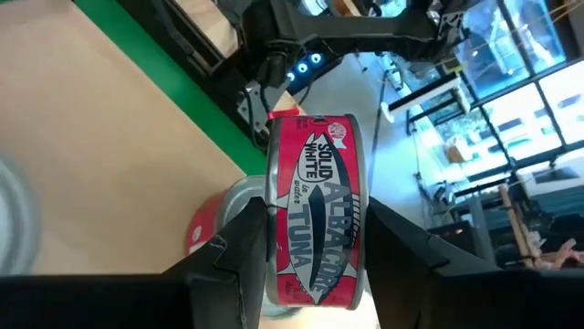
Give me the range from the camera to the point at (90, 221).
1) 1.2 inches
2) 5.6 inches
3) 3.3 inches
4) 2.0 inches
2) 5.6 inches
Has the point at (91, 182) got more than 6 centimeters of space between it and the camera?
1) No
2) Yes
2) Yes
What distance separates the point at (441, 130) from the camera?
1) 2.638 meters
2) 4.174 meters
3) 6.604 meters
2) 4.174 meters
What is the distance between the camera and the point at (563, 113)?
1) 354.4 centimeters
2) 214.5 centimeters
1) 354.4 centimeters
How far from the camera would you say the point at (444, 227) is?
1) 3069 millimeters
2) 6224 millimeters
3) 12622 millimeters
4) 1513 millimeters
1) 3069 millimeters
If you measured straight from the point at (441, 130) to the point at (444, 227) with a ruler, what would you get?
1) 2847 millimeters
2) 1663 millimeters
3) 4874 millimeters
2) 1663 millimeters
